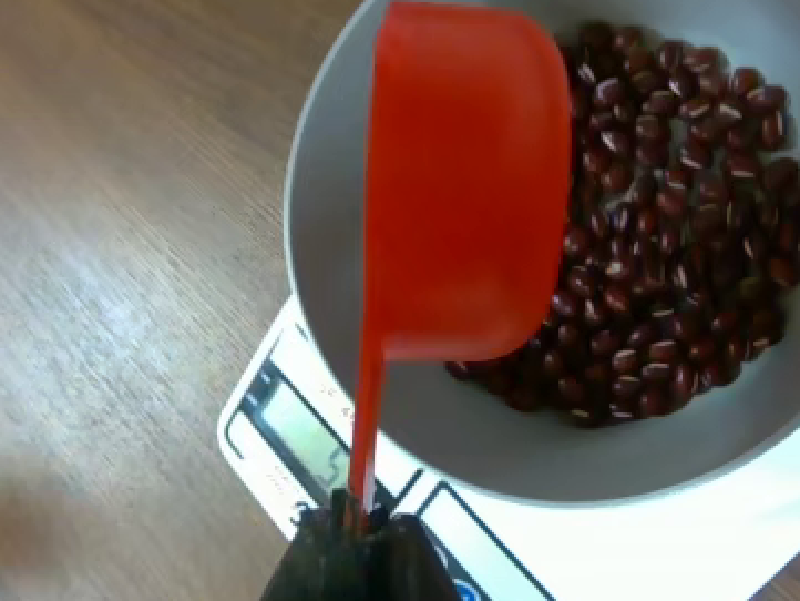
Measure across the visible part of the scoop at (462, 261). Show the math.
True size ≈ 2.8 cm
Endpoints: (363, 256), (558, 267)
Size in pixels = √((558 − 363)² + (267 − 256)²) = 195 px
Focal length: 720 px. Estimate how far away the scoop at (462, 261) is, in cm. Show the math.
Depth = focal length × true size / size in pixels = 720 × 2.8 / 195 = 10.3 cm
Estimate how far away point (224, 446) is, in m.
0.264
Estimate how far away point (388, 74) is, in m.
0.100
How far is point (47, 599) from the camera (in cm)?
32.9
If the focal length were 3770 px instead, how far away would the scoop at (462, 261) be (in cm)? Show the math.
Depth = focal length × true size / size in pixels = 3770 × 2.8 / 195 = 54.1 cm
